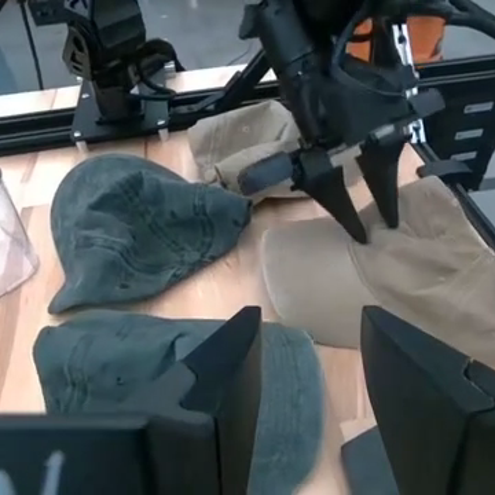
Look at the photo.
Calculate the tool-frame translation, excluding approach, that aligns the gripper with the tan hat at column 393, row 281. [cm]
Move 8.6 centimetres to the right and 8.9 centimetres down.
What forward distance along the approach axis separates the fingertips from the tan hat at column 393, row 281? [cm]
Still 23.2 centimetres.
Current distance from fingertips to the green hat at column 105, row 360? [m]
The gap is 0.235 metres.
